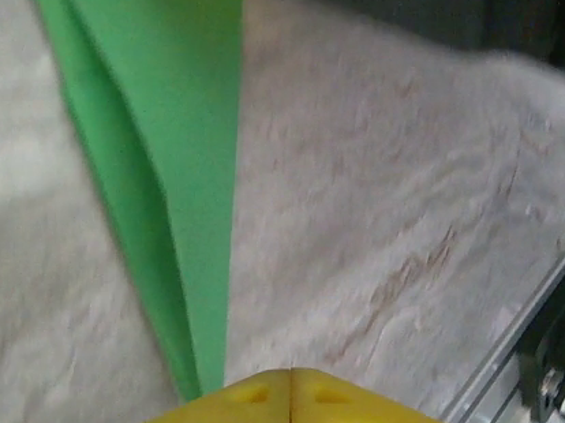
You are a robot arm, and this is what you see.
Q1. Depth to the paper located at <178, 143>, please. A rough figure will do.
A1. 5 inches

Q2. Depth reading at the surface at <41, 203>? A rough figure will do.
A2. 4 inches

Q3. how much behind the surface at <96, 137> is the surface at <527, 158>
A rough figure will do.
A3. 5 inches

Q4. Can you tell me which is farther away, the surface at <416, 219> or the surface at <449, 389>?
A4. the surface at <449, 389>

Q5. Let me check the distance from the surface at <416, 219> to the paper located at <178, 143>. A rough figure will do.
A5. 4 inches

